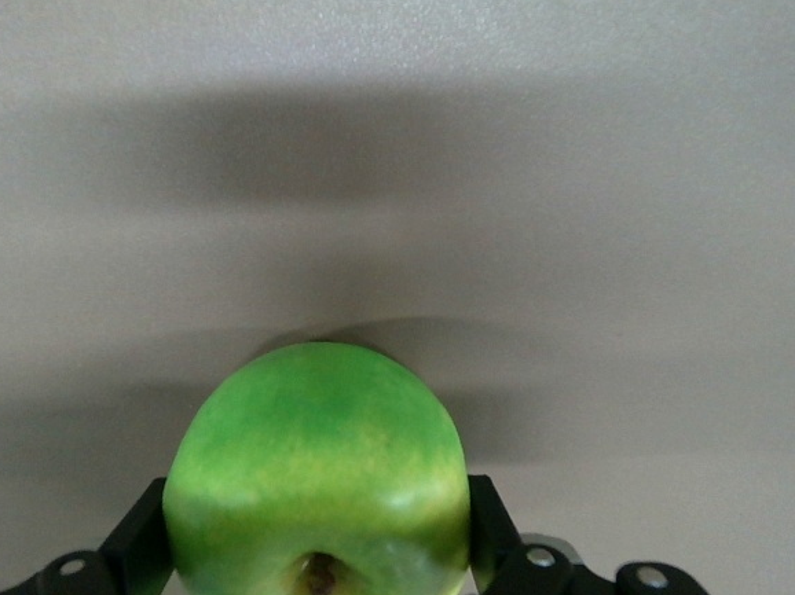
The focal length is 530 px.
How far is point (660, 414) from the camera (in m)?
0.176
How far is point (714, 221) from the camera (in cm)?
15.1
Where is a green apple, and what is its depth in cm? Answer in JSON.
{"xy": [317, 495], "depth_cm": 11.4}
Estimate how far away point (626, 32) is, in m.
0.133
